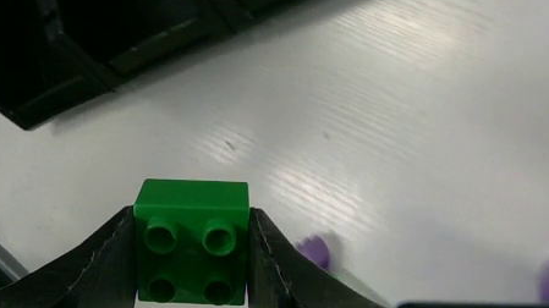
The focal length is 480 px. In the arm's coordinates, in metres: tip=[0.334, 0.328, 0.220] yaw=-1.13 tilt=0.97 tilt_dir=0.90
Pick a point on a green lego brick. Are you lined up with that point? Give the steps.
Green lego brick: at (191, 223)
Spot straight below the gripper: (192, 219)
Error right in the image ≈ 0.009 m
Error up in the image ≈ 0.002 m
Image right, in the arm's axes = (cos(yaw), sin(yaw)) = (cos(-1.13), sin(-1.13)) = (0.427, -0.904)
Image up, in the arm's axes = (-sin(yaw), cos(yaw)) = (0.904, 0.427)
Move = error right * image right + error up * image up = 0.009 * (0.427, -0.904) + 0.002 * (0.904, 0.427) = (0.006, -0.007) m
Goal = tip + move = (0.334, 0.328) + (0.006, -0.007) = (0.340, 0.321) m
Distance to move = sqrt(0.006^2 + (-0.007)^2) = 0.009 m
Lined up (within 0.02 m)? 0.009 < 0.02, so yes
